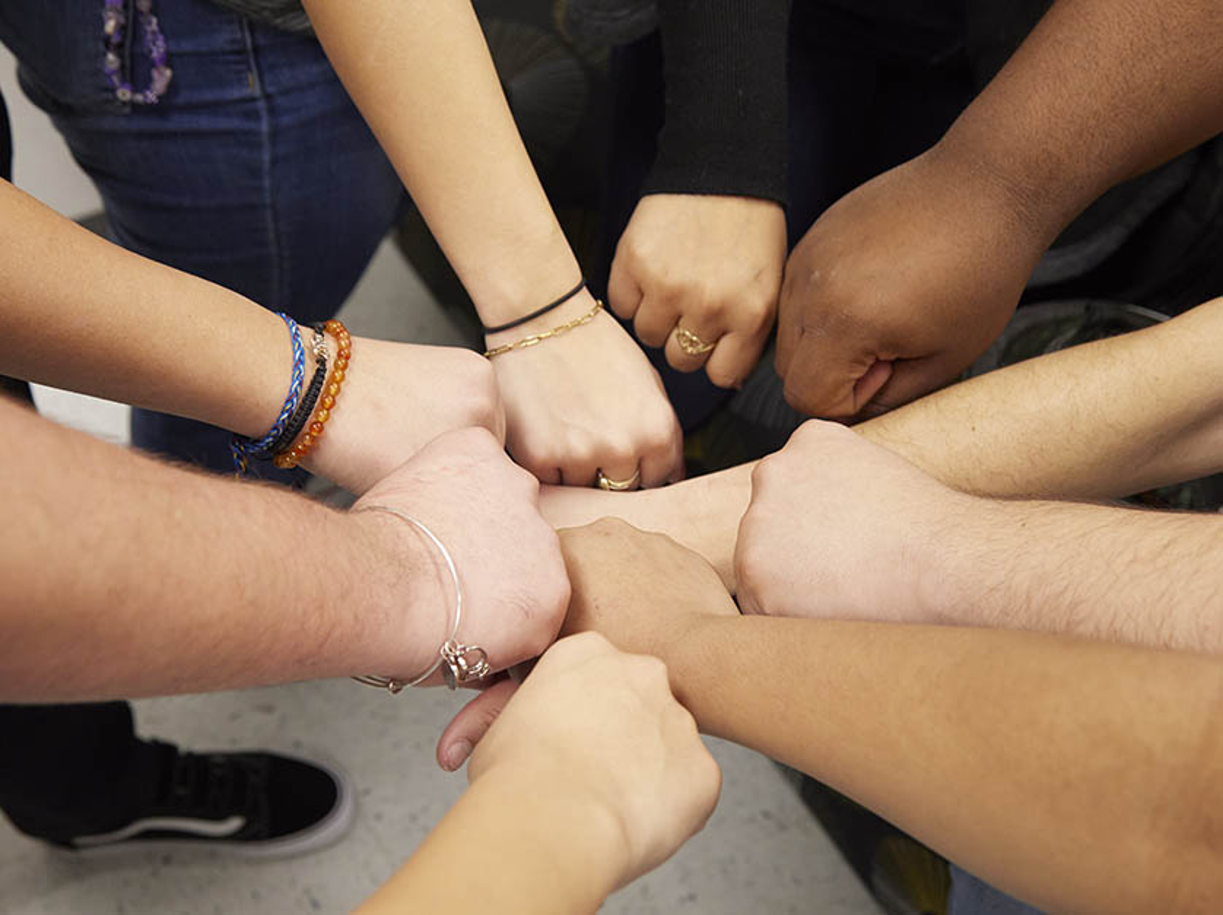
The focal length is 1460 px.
Query: How long is the bracelet @ [451, 647] in actual size?
Result: 6.2 centimetres
Query: Distance of the black braided bracelet @ [304, 403] from the lens?
Result: 54.7 centimetres
Query: How far away from the viewer does the gold chain bracelet @ [546, 333] sit?
Result: 61.1 centimetres
Query: What's the distance from my viewpoint to the bracelet @ [451, 647]?
Result: 49.2 centimetres
